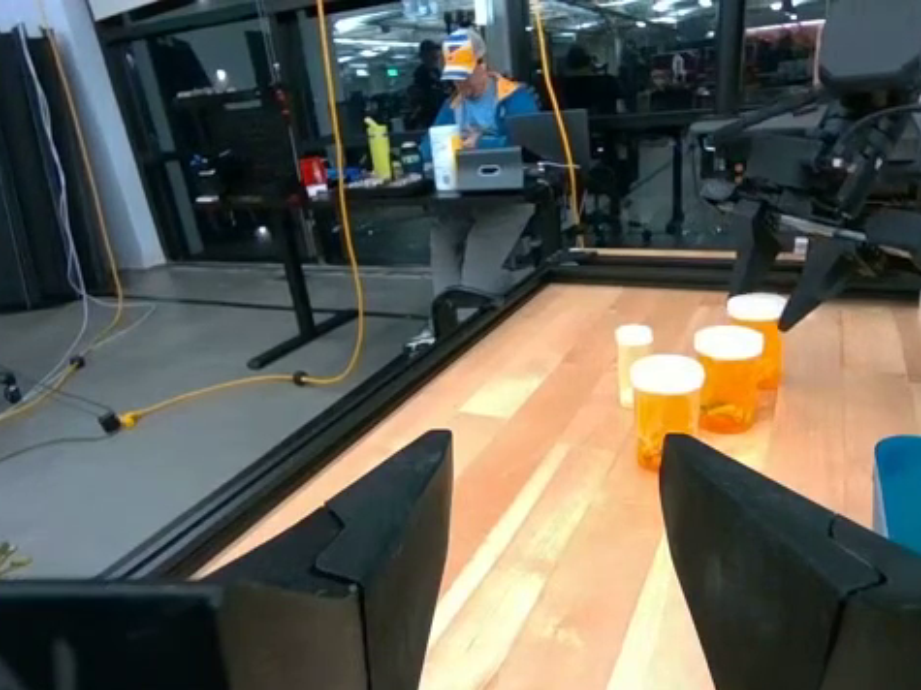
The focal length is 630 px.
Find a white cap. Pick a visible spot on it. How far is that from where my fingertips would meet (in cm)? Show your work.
Where the fingertips would meet: at (562, 464), depth ~ 11.0 cm
White cap: at (728, 342), depth ~ 42.9 cm
Ahead = object depth - fingertip depth = 42.9 - 11.0 = 31.9 cm
Right of the fingertips ~ 14.3 cm
Down from the fingertips ~ -2.8 cm
Straight-line distance = sqrt(ahead**2 + right**2 + down**2) = sqrt(31.9**2 + 14.3**2 + (-2.8)**2) = 35.1 cm
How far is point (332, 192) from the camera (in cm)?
233.8
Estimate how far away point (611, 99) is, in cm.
302.8
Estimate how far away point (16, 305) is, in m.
3.87
